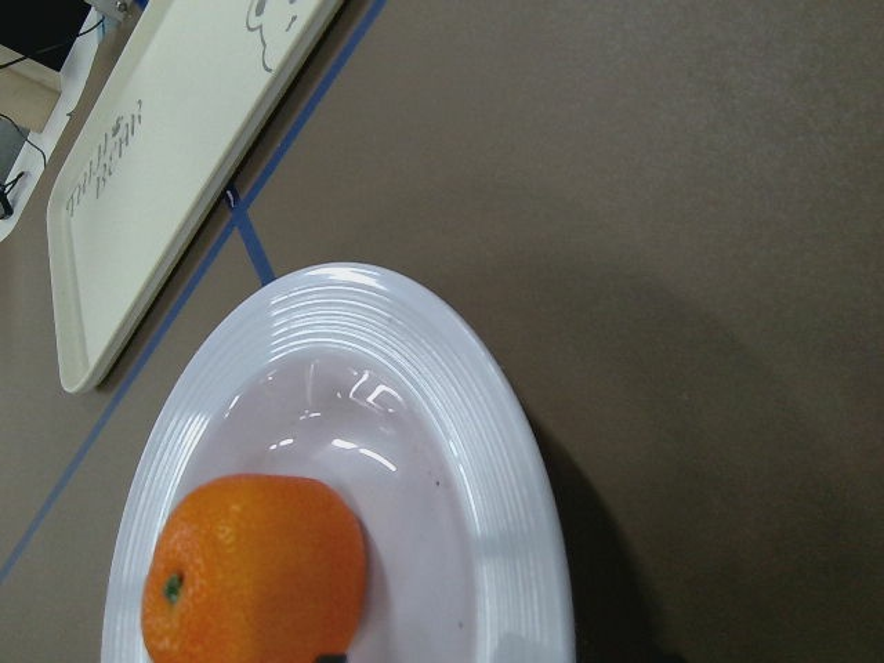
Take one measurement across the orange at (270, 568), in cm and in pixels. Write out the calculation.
Actual size ≈ 6.6 cm
Endpoints: (151, 568), (365, 568)
Size in the image = 365 - 151 = 214 px
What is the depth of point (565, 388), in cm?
18.9
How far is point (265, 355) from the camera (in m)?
0.240
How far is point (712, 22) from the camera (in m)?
0.187
